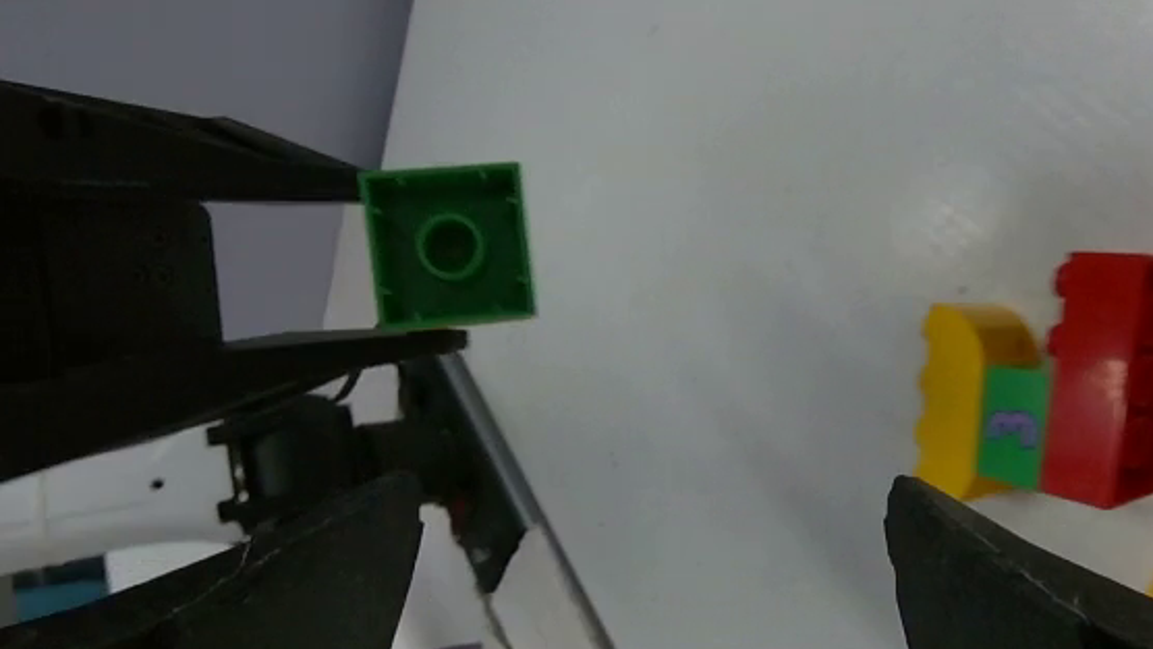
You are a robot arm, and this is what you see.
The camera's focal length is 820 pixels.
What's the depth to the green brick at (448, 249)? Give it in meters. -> Somewhere near 0.166 meters.
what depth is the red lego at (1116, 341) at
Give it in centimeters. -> I'd estimate 19.6 centimeters.
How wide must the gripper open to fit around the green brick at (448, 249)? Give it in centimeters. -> Around 3.1 centimeters across.
